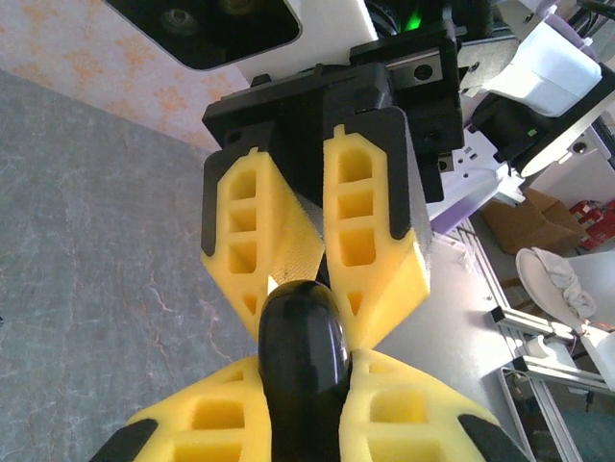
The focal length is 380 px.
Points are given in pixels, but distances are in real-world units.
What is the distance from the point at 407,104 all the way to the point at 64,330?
1.358 ft

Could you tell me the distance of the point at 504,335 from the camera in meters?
0.808

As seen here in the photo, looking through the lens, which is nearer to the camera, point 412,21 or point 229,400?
point 229,400

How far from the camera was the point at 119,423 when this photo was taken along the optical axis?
369mm

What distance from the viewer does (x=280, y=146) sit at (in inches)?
5.38

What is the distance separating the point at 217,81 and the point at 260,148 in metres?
0.595

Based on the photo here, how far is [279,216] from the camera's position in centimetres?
12.5

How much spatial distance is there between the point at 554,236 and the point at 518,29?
3.172 meters

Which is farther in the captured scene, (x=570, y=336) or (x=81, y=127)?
(x=570, y=336)

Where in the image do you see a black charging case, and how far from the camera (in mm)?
(303, 346), 76 mm

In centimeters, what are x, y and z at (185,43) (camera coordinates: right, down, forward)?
(-3.7, -5.9, 11.7)

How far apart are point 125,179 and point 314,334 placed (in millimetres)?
560

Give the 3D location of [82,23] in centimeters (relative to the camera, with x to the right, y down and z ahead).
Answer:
(-34.2, -32.2, 58.0)

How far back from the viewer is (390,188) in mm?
103

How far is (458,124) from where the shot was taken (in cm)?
13.7

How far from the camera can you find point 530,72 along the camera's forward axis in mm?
291

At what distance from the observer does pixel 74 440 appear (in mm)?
343

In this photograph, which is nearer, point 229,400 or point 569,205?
point 229,400
